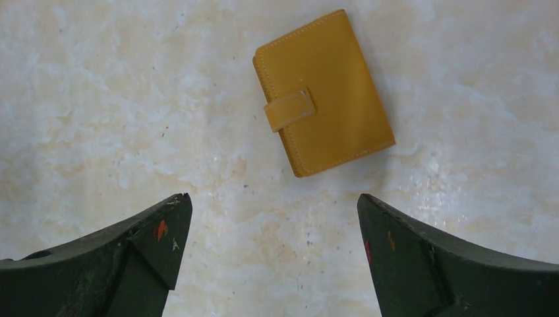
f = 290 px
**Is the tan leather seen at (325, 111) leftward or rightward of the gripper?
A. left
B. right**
B

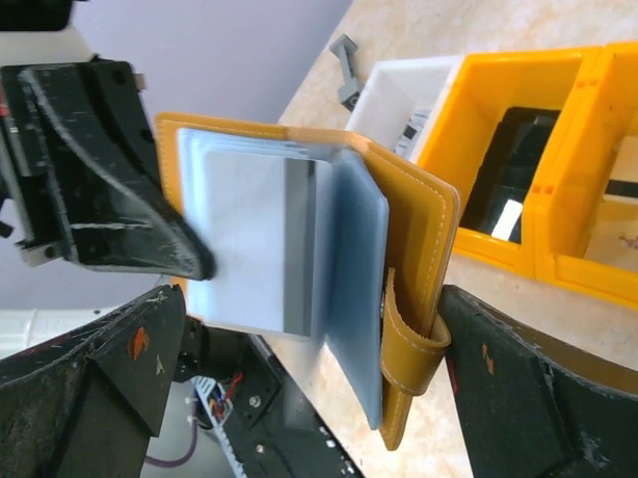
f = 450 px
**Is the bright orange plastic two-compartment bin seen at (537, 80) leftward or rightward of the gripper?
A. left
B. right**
B

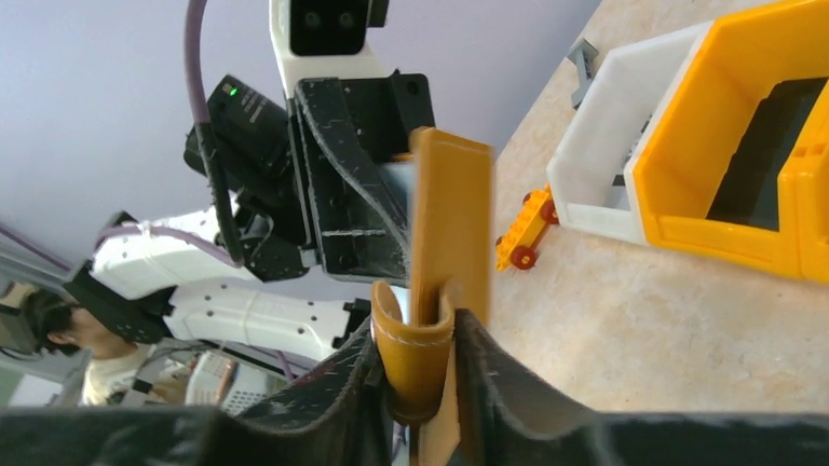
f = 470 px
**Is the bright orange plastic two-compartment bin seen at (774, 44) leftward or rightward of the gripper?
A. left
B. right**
B

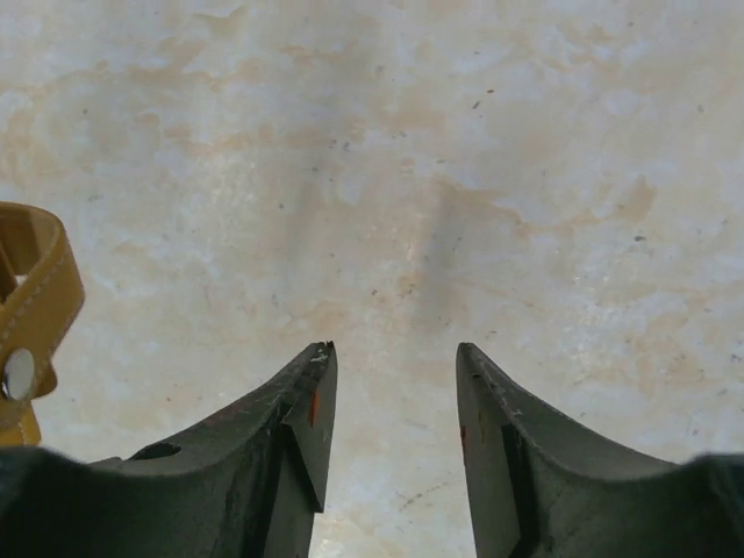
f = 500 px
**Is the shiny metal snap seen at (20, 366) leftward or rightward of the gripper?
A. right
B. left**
B

